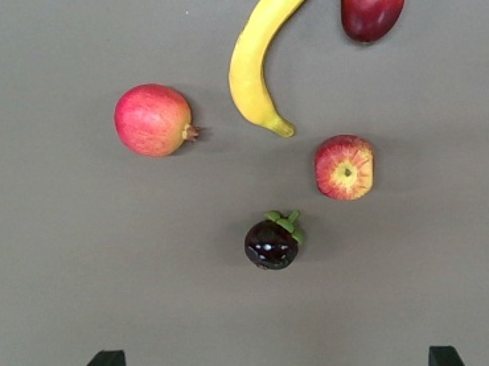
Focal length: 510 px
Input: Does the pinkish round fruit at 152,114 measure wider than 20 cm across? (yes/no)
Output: no
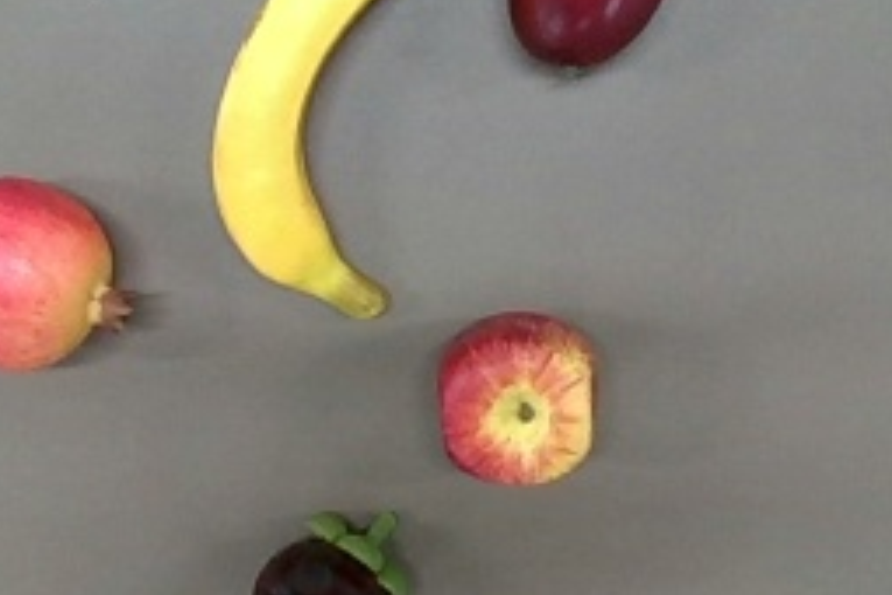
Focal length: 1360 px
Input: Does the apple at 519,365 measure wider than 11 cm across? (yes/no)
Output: no
